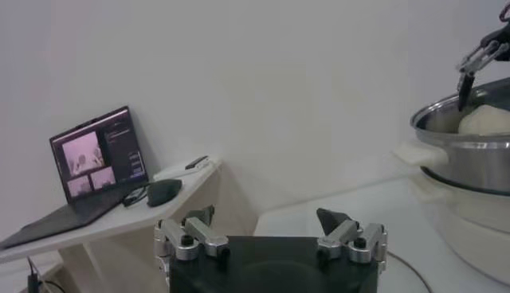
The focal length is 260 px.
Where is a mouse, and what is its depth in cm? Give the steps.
Location: (163, 190)
Edge pixels: (148, 196), (182, 185)
Apparent size = √((182 - 148)² + (196 - 185)²) = 36 px
Real size ≈ 7.7 cm
Depth = focal length · real size / apparent size = 260 · 7.7 / 36 = 55.6 cm
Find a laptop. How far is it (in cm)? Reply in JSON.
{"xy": [96, 149], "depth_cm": 87.3}
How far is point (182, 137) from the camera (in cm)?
82.5
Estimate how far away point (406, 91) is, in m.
0.662
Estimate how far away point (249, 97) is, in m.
0.749
